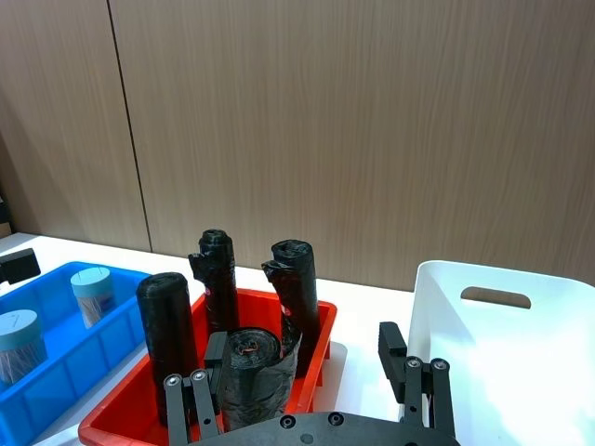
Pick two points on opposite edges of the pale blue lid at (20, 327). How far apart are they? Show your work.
Actual span ~ 4.2 cm
Edge pixels: (20, 310), (20, 346)
Span in pixels = 346 - 310 = 36 px
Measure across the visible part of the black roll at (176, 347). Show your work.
Actual span ~ 4.3 cm
Edge pixels: (148, 351), (195, 345)
Span in pixels = sqrt((195 - 148)**2 + (351 - 345)**2) = 47 px
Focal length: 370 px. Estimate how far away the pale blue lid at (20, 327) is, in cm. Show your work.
Distance from the camera = focal length * actual span / span in pixels = 370 * 4.2 / 36 = 43.2 cm
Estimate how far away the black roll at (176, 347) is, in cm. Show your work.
Distance from the camera = focal length * actual span / span in pixels = 370 * 4.3 / 47 = 33.9 cm
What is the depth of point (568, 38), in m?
0.437
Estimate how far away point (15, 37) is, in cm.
66.4
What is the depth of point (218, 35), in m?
0.562
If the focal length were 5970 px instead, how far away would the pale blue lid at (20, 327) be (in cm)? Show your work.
Distance from the camera = focal length * actual span / span in pixels = 5970 * 4.2 / 36 = 696.5 cm
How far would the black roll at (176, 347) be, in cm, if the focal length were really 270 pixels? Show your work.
Distance from the camera = focal length * actual span / span in pixels = 270 * 4.3 / 47 = 24.7 cm
